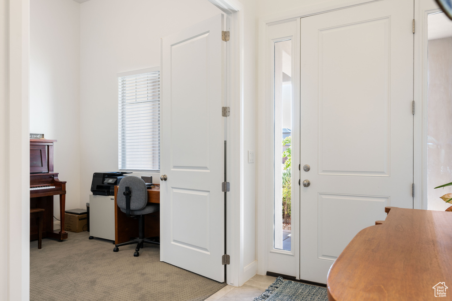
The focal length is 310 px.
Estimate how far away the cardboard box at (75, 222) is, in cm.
424.2
